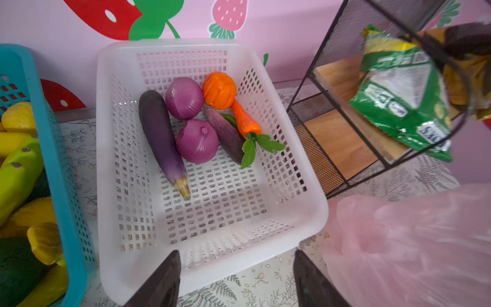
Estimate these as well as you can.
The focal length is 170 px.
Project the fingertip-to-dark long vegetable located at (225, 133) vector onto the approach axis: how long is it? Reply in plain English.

The dark long vegetable located at (225, 133): 244 mm.

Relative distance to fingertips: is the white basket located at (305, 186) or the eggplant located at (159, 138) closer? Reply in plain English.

Nearer: the white basket

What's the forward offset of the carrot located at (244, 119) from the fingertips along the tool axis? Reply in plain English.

I'd say 254 mm.

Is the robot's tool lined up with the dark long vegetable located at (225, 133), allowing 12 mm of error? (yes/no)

No

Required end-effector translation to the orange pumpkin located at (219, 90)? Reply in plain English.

31 mm to the left, 54 mm up and 286 mm forward from the fingertips.

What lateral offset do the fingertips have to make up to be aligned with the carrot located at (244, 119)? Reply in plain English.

Best guess: 16 mm to the right.

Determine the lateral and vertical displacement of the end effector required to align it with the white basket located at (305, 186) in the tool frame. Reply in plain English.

To line the gripper up with the white basket located at (305, 186) in its own frame, it should move 102 mm to the right and 55 mm down.

